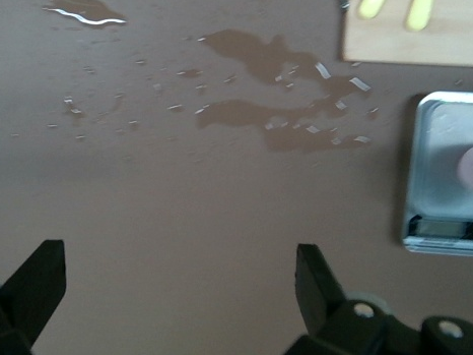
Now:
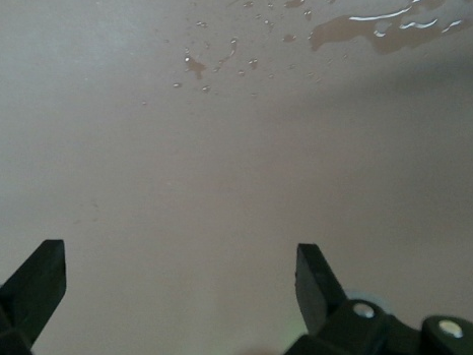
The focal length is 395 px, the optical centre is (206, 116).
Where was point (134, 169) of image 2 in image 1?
out of view
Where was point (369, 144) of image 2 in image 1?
[239, 241]
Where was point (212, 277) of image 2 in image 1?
[48, 336]
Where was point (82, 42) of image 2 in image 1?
out of view
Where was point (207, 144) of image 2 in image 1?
[70, 196]
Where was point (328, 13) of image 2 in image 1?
[222, 93]
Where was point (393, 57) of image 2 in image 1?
[281, 156]
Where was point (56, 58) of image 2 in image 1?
out of view
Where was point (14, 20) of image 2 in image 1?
out of view
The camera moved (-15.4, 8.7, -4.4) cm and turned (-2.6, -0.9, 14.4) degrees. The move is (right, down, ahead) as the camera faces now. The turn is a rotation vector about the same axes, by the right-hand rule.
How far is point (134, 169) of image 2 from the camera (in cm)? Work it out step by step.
In image 1: out of view, so can't triangulate
Depth by eye: about 62.4 cm
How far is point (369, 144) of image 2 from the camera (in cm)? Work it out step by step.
In image 1: (239, 241)
Lens distortion: small
Corrected for the turn = (239, 241) rotated by (2.6, 0.9, -14.4) degrees = (272, 209)
Parallax in x = 272 - 369 = -97 px
Pixels from centre = 272 - 206 = 66 px
Depth = (focal length * move right - pixels from centre * move ahead) / parallax = (395 * (-15.4) - 66 * (-4.4)) / (-97) = (-6083 - (-290.4)) / (-97) = -5792.6 / (-97) = 59.7 cm
